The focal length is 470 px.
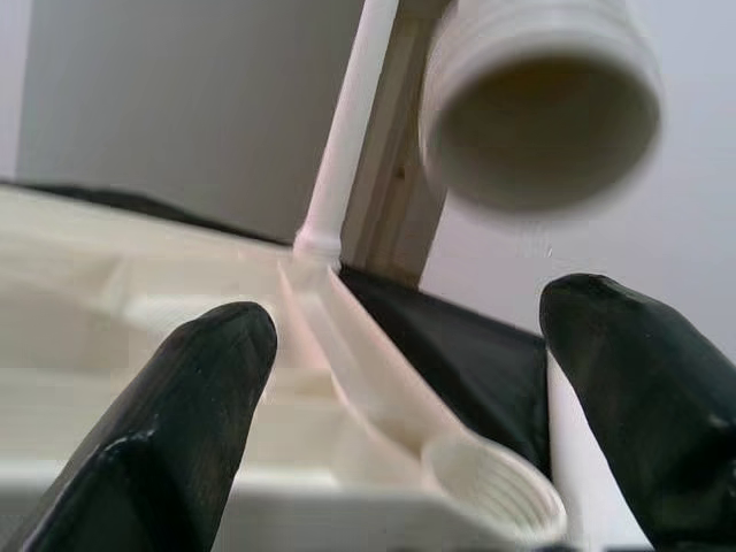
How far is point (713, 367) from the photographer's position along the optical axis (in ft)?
0.21

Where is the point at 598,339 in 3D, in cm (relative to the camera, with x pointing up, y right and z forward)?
(-1.2, 3.9, 7.9)

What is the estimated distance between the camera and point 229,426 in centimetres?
7.5

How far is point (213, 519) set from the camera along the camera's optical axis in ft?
0.23

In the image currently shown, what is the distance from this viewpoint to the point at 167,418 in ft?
0.20

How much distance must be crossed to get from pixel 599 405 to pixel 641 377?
0.01m

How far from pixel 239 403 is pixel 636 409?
63mm

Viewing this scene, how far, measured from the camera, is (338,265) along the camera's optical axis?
1.657 feet

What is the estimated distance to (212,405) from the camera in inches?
2.74

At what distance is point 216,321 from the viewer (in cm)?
8.3

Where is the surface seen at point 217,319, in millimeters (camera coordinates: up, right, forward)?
(-9, -27, 85)

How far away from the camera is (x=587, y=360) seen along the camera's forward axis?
83 mm

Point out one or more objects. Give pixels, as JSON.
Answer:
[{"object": "threaded socket", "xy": [498, 493]}, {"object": "table leg", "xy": [541, 99]}]
